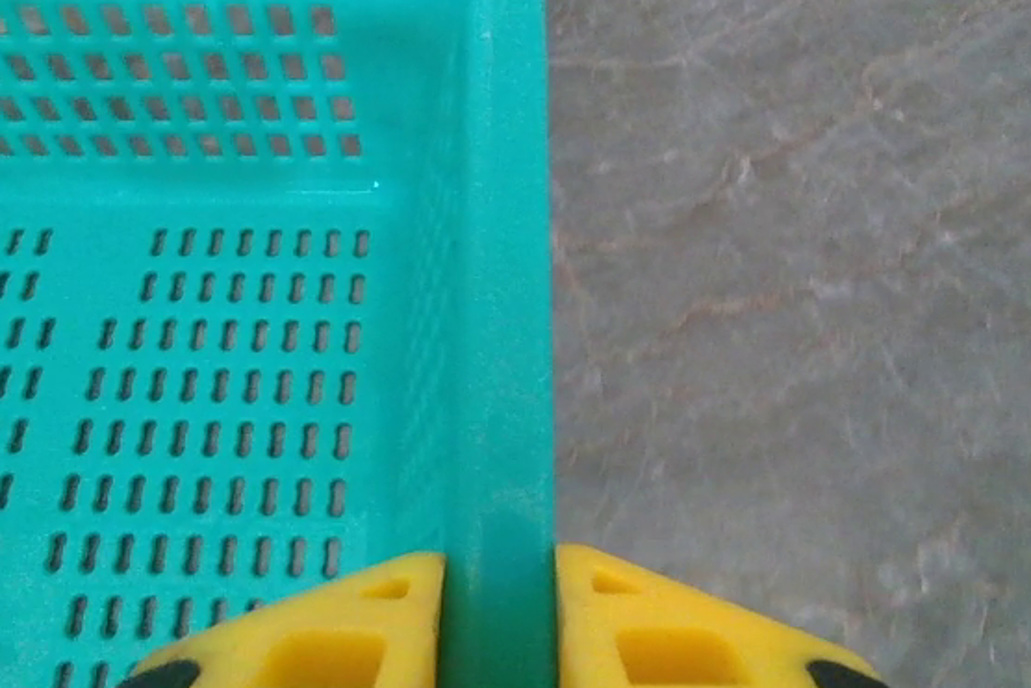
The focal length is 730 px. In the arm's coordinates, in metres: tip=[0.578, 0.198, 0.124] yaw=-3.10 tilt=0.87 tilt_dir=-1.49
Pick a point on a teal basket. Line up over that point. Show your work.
Teal basket: pixel (503, 242)
Spot straight below the gripper: (503, 582)
Error right in the image ≈ 0.001 m
Error up in the image ≈ 0.041 m
Image right, in the arm's axes = (cos(yaw), sin(yaw)) = (cos(-3.10), sin(-3.10)) = (-0.999, -0.042)
Image up, in the arm's axes = (-sin(yaw), cos(yaw)) = (0.042, -0.999)
Move = error right × image right + error up × image up = 0.001 × (-0.999, -0.042) + 0.041 × (0.042, -0.999) = (0.001, -0.041) m
New position = tip + move = (0.578, 0.198) + (0.001, -0.041) = (0.579, 0.157) m
Length of the move = √(0.001² + (-0.041)²) = 0.041 m
Lined up before moving (within 0.02 m)? 0.041 ≥ 0.02, so no
